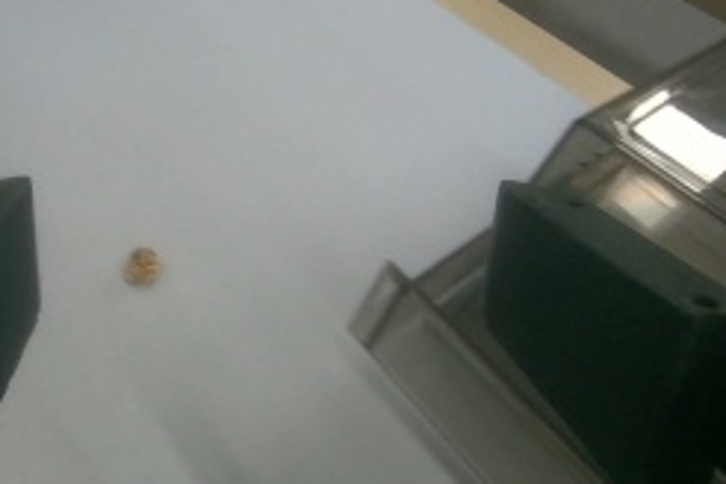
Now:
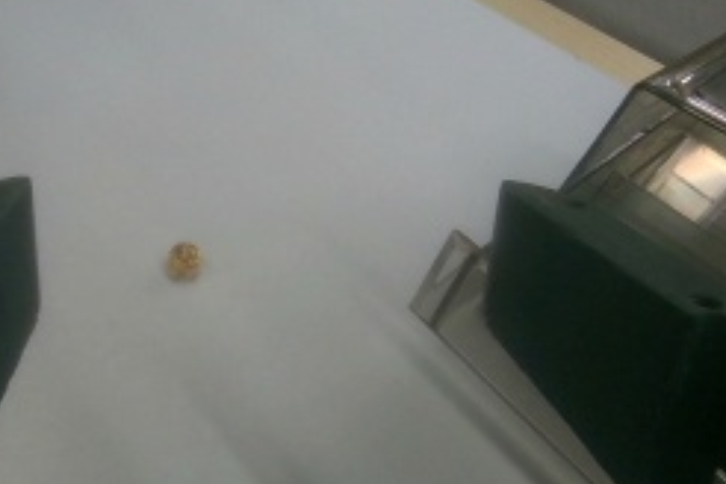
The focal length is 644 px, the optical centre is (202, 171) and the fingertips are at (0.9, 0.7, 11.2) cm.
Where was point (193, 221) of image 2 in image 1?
[152, 226]
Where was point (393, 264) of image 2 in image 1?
[347, 278]
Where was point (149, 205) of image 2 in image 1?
[110, 208]
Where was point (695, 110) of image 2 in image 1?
[627, 149]
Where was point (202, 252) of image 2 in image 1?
[160, 258]
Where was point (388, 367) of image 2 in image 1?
[336, 378]
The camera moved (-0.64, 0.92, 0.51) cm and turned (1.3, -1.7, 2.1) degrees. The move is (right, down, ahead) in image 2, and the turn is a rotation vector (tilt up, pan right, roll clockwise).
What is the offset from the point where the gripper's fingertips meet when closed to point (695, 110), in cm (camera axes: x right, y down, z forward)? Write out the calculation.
Match in image 1: (627, 149)
Lens distortion: small
Without the rotation = (627, 149) rotated by (-1.3, 1.7, -2.1) degrees = (654, 147)
Parallax in x = 654 − 695 = -41 px
Pixels from centre = 654 − 202 = 452 px
Depth = (focal length × move right − pixels from centre × move ahead) / parallax = (644 × (-0.64) − 452 × 0.51) / (-41) = (-412.16 − 230.52) / (-41) = -642.68 / (-41) = 15.7 cm
Right of the camera = (x − centre x) × depth / focal length = (695 − 202) × 15.7 / 644 = 12.0 cm
Down from the camera = (y − centre y) × depth / focal length = (110 − 171) × 15.7 / 644 = -1.5 cm
From the fingertips = (right, down, depth) − fingertips = (12.0, -1.5, 15.7) − (0.9, 0.7, 11.2) = (11.1, -2.2, 4.5) cm
Would the fingertips close on that exact spot? no
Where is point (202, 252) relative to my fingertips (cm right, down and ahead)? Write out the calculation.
Match in image 1: (160, 258)
Lens distortion: small
Without the rotation = (160, 258) rotated by (-1.3, 1.7, -2.1) degrees = (183, 274)
Parallax in y = 274 − 252 = 22 px
Pixels from centre = 274 − 171 = 103 px
Depth = (focal length × move down − pixels from centre × move ahead) / parallax = (644 × 0.92 − 103 × 0.51) / 22 = (592.48 − 52.53) / 22 = 539.95 / 22 = 24.5 cm
Right of the camera = (x − centre x) × depth / focal length = (202 − 202) × 24.5 / 644 = 0.0 cm
Down from the camera = (y − centre y) × depth / focal length = (252 − 171) × 24.5 / 644 = 3.1 cm
From the fingertips = (right, down, depth) − fingertips = (0.0, 3.1, 24.5) − (0.9, 0.7, 11.2) = (-0.9, 2.4, 13.3) cm
Would the fingertips close on that exact spot? no
